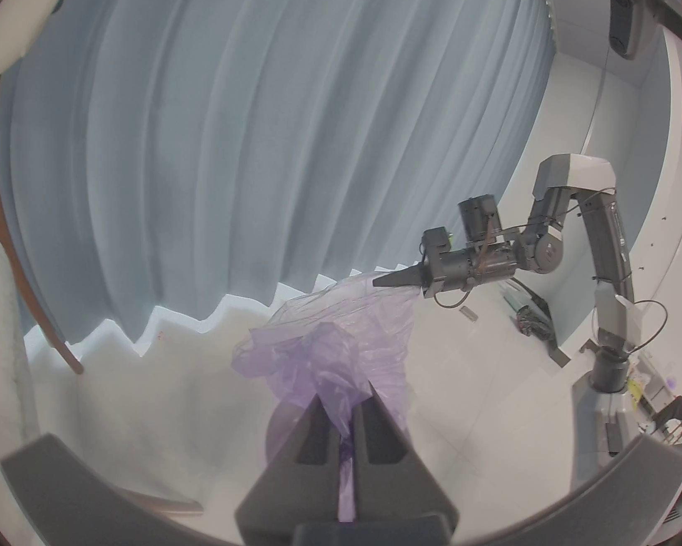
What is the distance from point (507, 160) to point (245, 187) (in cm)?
201.0

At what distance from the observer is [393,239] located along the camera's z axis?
104.4cm

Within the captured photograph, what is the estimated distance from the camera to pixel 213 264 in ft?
1.680

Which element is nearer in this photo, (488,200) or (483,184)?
(488,200)

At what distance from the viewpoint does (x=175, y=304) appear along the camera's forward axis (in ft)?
1.698

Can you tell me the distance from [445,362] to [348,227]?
2.118 ft

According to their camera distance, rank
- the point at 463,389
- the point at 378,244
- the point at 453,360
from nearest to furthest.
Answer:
the point at 463,389, the point at 453,360, the point at 378,244

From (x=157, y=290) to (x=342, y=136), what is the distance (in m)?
0.663

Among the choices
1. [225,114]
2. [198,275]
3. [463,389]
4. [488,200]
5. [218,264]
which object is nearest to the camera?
[488,200]

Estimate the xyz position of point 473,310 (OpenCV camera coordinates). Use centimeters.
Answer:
(81.0, 23.5, 119.4)

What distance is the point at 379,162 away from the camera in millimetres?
672

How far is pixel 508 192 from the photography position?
1835mm

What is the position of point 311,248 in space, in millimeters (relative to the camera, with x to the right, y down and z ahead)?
(-99, -83, 713)

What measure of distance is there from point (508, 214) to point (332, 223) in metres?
2.226

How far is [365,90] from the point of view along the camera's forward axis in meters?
0.466

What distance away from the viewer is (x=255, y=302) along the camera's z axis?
699mm

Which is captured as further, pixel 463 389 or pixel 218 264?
pixel 463 389

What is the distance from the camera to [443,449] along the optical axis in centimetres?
44.8

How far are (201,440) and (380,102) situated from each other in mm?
1007

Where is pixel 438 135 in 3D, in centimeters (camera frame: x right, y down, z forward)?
(39.8, -55.8, 73.8)

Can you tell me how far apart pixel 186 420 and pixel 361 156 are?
86.5 centimetres

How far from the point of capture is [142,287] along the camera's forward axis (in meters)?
0.402
